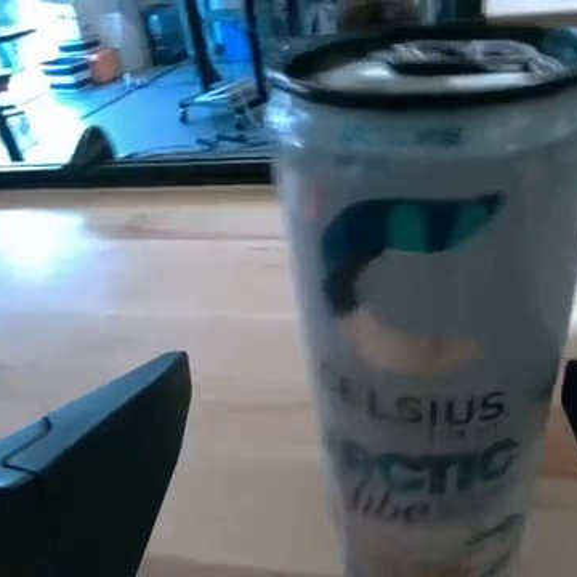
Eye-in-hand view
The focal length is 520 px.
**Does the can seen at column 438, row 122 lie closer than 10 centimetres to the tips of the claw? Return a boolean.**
true

